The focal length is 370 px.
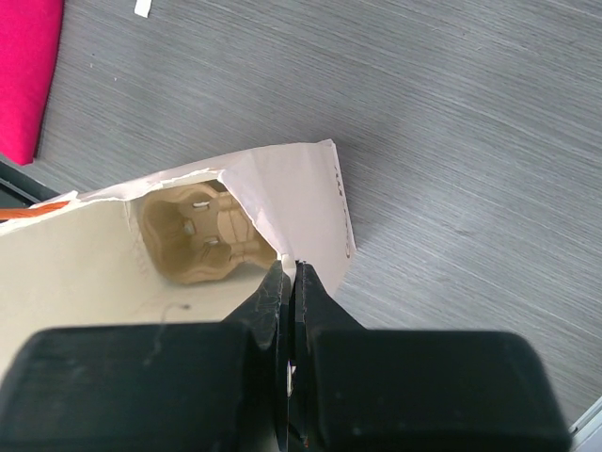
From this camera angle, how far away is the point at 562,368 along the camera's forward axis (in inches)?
13.99

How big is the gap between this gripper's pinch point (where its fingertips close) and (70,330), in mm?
116

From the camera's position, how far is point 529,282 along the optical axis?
34.2 cm

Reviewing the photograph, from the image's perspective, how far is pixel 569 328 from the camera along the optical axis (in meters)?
0.343

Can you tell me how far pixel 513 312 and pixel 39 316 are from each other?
399 mm

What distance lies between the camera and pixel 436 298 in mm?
373

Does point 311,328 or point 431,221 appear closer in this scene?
point 311,328

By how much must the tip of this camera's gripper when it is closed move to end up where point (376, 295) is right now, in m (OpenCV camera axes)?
(0.081, 0.056, 0.241)

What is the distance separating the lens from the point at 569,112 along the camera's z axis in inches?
11.69

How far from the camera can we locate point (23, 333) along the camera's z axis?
0.241 metres

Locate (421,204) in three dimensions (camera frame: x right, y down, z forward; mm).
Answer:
(114, -20, 351)

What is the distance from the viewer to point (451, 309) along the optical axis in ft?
1.220

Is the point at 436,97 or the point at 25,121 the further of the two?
the point at 25,121

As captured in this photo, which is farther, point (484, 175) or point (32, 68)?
point (32, 68)

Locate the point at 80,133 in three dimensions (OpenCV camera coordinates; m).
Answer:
(-0.271, -0.113, 0.445)

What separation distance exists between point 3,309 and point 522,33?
16.74 inches

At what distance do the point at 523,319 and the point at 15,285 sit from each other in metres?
0.420

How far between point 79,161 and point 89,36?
14.7cm

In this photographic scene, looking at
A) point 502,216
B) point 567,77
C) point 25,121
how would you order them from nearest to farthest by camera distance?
1. point 567,77
2. point 502,216
3. point 25,121

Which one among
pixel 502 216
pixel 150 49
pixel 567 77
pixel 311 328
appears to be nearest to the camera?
pixel 311 328

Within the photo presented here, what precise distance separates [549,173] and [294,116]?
0.234m

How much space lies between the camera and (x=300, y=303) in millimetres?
97

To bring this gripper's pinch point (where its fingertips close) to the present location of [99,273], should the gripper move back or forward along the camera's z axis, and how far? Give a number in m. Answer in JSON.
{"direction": "forward", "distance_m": 0.139}

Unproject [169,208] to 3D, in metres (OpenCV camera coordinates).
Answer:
(-0.129, -0.017, 0.357)

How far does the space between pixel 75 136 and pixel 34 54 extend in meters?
0.094

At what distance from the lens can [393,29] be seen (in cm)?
31.7

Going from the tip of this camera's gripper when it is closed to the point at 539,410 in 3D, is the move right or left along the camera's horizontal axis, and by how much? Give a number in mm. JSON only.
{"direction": "right", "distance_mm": 23}
